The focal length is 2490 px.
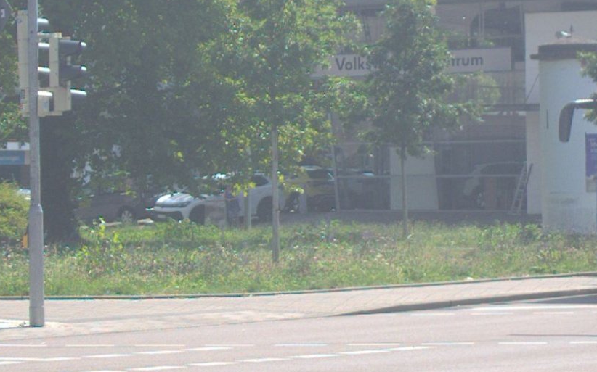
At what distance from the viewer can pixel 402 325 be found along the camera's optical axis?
2572cm

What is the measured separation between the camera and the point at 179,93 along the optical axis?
2179 inches

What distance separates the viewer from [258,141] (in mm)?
56195

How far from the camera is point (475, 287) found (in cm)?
3252

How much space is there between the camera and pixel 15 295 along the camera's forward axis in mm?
29777

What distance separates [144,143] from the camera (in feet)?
177

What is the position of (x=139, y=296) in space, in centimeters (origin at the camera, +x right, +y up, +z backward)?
(-192, -133, -2998)

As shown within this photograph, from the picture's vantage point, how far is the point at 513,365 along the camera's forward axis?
19.2 m

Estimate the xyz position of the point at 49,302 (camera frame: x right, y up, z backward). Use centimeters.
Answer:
(-290, -136, -2886)

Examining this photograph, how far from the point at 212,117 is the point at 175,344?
32.7 m

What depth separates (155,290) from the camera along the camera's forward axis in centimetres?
3092

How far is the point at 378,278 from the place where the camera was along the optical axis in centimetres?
3343

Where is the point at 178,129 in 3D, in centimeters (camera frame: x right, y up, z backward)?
(-262, 123, -5422)
